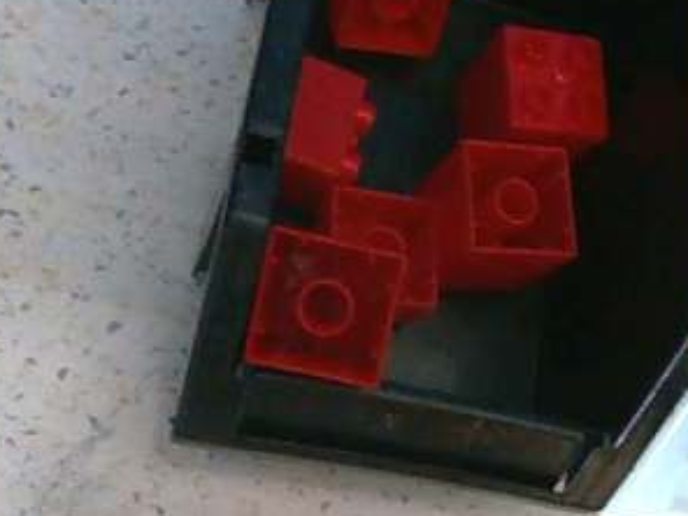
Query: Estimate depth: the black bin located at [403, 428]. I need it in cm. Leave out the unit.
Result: 22.5
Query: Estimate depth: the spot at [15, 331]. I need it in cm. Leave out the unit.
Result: 24.4
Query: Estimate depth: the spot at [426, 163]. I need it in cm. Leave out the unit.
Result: 29.0
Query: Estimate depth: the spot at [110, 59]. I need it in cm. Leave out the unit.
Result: 27.6
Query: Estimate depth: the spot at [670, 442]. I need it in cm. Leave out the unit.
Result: 22.8
